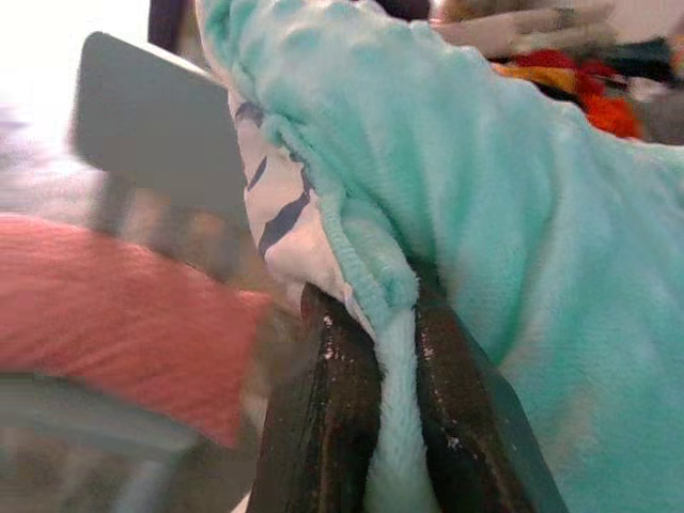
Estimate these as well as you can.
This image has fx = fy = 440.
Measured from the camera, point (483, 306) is 8.8 centimetres away.
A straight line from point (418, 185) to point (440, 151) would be 1.0 centimetres long.
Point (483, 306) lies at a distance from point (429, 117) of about 4.5 centimetres.
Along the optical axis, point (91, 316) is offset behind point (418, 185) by 47.5 centimetres.
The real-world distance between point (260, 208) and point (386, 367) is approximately 6.1 centimetres.
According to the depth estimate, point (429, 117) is 10.0 centimetres from the camera.
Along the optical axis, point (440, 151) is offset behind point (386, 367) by 3.4 centimetres.
